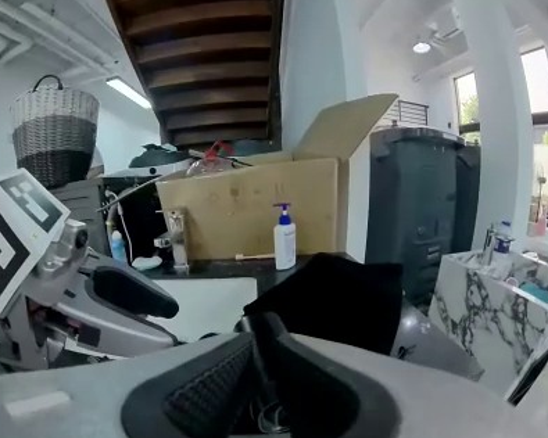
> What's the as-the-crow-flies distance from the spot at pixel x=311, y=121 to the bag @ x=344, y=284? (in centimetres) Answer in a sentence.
I get 111.0 cm.
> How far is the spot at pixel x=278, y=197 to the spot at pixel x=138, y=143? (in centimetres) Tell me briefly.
roughly 322.0 cm
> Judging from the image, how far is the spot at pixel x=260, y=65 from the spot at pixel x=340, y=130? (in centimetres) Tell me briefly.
Roughly 153.6 cm in a straight line.
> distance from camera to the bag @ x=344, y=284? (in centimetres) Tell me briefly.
41.0 cm from the camera.
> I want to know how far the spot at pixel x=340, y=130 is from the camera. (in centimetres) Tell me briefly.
66.7 cm from the camera.
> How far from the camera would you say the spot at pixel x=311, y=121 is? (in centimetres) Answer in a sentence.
It's 123.3 cm away.
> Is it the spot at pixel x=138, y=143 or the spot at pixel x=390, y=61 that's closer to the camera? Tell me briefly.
the spot at pixel x=138, y=143
